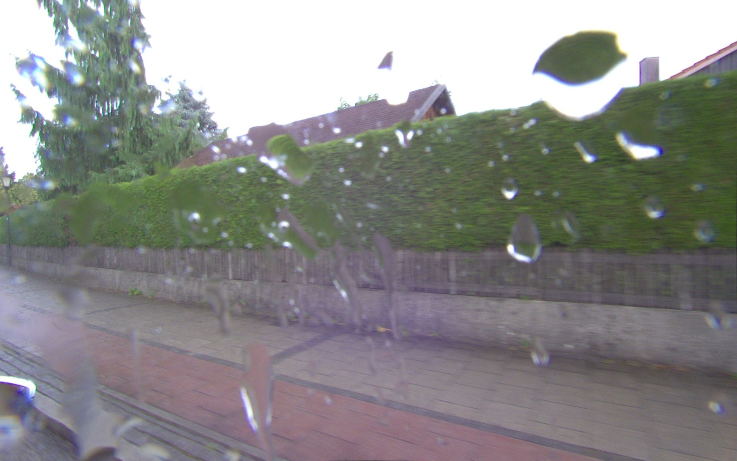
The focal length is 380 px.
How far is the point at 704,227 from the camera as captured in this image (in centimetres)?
339

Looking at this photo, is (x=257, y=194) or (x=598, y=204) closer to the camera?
(x=598, y=204)

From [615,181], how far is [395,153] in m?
2.50

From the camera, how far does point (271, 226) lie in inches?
245

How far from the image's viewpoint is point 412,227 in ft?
16.1

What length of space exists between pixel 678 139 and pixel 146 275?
9505mm

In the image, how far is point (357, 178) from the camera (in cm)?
534

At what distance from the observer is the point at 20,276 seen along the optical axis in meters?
12.9

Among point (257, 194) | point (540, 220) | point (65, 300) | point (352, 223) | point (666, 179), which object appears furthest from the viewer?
point (65, 300)

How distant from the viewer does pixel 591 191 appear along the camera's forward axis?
12.4 ft

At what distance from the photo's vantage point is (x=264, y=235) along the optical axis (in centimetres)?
633

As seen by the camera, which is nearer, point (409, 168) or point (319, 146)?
point (409, 168)

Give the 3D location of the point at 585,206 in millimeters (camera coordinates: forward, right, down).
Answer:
(3821, 2195, -301)

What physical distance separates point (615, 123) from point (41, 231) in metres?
17.2

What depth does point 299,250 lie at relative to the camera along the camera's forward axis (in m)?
5.99

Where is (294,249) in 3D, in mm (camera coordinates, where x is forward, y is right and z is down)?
(6028, -1187, 184)

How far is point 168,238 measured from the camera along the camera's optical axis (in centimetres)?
792

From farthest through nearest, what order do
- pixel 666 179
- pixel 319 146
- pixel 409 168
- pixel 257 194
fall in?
pixel 257 194 > pixel 319 146 > pixel 409 168 > pixel 666 179

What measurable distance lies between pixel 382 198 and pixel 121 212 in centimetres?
732

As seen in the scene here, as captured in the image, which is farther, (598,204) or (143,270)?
(143,270)

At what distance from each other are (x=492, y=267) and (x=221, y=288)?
4.95 metres

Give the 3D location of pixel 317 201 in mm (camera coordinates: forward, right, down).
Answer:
(5721, -785, -527)

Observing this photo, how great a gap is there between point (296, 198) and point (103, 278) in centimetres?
739
